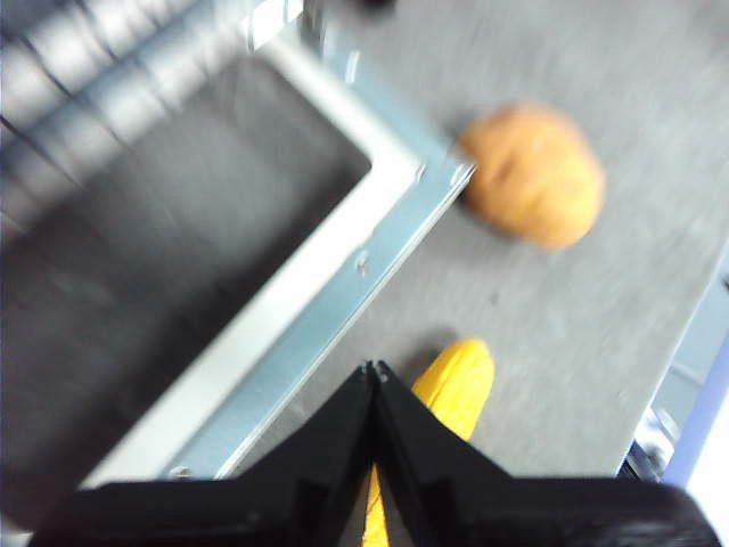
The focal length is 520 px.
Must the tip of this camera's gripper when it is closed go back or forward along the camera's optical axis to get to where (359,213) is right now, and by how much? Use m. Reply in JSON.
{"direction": "forward", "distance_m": 0.134}

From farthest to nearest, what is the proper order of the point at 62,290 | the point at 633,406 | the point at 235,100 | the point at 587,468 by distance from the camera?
the point at 633,406 > the point at 587,468 > the point at 235,100 > the point at 62,290

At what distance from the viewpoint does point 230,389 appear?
8.69 inches

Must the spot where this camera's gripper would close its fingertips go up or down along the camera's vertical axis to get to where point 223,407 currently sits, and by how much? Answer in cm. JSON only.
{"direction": "down", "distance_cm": 2.6}

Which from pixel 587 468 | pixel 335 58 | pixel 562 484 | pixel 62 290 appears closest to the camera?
pixel 562 484

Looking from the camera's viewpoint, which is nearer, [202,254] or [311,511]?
[311,511]

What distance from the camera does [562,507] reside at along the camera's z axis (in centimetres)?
5.3

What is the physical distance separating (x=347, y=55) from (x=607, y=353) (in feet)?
0.813

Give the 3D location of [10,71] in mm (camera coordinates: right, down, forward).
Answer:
(-138, -78, 197)

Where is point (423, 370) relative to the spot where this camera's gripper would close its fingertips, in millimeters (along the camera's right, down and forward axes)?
(28, 26, 175)

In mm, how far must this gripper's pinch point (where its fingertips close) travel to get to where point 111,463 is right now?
137

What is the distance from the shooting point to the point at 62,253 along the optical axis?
24.9cm

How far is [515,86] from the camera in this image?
0.364 m

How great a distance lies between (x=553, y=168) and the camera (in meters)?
0.283

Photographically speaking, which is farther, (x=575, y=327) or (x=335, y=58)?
(x=575, y=327)

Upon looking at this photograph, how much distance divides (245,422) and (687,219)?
35.5 cm

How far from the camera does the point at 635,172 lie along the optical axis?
385 mm

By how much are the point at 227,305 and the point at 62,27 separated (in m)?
0.139

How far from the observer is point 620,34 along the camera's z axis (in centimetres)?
40.7

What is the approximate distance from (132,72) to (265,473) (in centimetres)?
22.1

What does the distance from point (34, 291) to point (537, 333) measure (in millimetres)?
277

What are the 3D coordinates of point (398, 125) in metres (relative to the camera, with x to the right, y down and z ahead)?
(0.013, -0.078, 0.272)

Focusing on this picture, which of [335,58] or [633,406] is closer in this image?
[335,58]

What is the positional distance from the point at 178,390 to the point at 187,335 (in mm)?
51

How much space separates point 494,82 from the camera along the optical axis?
1.176 feet

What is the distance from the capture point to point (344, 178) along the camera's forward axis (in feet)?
1.004

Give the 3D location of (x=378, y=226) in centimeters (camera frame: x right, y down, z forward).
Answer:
(0.3, -2.4, 25.9)
